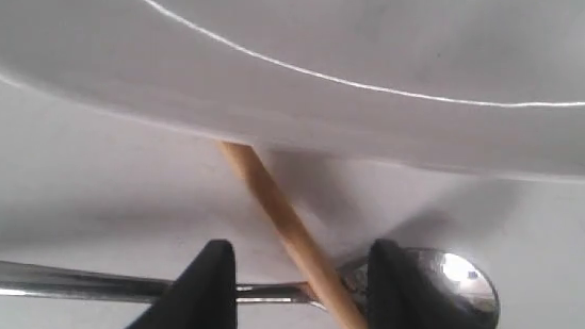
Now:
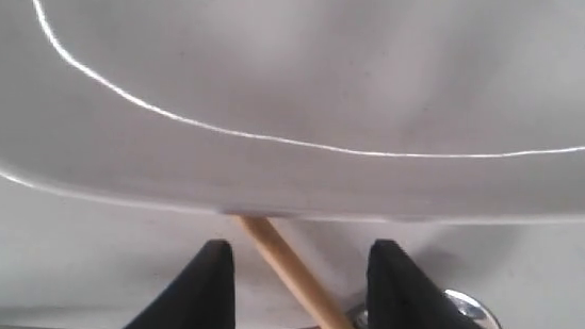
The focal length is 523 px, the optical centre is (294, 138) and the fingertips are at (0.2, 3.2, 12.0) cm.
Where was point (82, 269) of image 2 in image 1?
[68, 201]
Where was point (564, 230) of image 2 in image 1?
[564, 192]
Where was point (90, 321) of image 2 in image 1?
[71, 255]
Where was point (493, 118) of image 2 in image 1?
[507, 70]
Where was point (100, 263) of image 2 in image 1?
[87, 194]
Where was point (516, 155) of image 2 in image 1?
[522, 107]
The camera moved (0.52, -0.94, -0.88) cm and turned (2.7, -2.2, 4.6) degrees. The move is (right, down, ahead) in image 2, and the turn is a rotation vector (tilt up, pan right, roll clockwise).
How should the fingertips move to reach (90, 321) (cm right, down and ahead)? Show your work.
In image 1: (71, 255)
Lens distortion: small
With the camera's turn undone = (71, 255) rotated by (-2.7, 2.2, -4.6) degrees = (103, 296)
Parallax in y = 296 - 321 = -25 px
Pixels from centre = 296 - 138 = 158 px
Depth = (focal length × move down - pixels from centre × move ahead) / parallax = (523 × (-0.94) - 158 × (-0.88)) / (-25) = (-491.62 - (-139.04)) / (-25) = -352.58 / (-25) = 14.1 cm
Right of the camera = (x - centre x) × depth / focal length = (90 - 294) × 14.1 / 523 = -5.5 cm
Down from the camera = (y - centre y) × depth / focal length = (321 - 138) × 14.1 / 523 = 4.9 cm
Offset = (right, down, depth) - fingertips = (-5.5, 4.9, 14.1) - (0.2, 3.2, 12.0) = (-5.7, 1.7, 2.1) cm
Would closing now pinch that exact spot? no
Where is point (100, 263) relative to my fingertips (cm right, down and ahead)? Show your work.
In image 1: (87, 194)
Lens distortion: small
With the camera's turn undone = (87, 194) rotated by (-2.7, 2.2, -4.6) degrees = (115, 234)
Parallax in y = 234 - 263 = -29 px
Pixels from centre = 234 - 138 = 96 px
Depth = (focal length × move down - pixels from centre × move ahead) / parallax = (523 × (-0.94) - 96 × (-0.88)) / (-29) = (-491.62 - (-84.48)) / (-29) = -407.14 / (-29) = 14.0 cm
Right of the camera = (x - centre x) × depth / focal length = (100 - 294) × 14.0 / 523 = -5.2 cm
Down from the camera = (y - centre y) × depth / focal length = (263 - 138) × 14.0 / 523 = 3.3 cm
Offset = (right, down, depth) - fingertips = (-5.2, 3.3, 14.0) - (0.2, 3.2, 12.0) = (-5.4, 0.1, 2.0) cm
Would closing now pinch that exact spot? no
